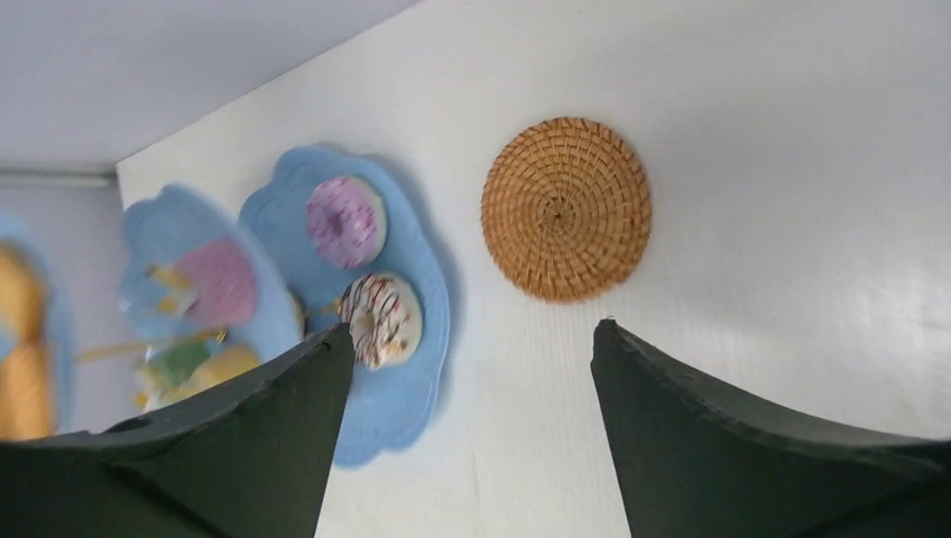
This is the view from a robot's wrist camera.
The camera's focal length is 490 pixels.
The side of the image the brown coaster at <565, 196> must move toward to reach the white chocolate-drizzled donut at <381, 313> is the left.
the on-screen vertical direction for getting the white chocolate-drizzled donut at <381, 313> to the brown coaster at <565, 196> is up
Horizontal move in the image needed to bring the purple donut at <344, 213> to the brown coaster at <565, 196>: right.
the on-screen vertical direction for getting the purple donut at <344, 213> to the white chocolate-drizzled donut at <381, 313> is down
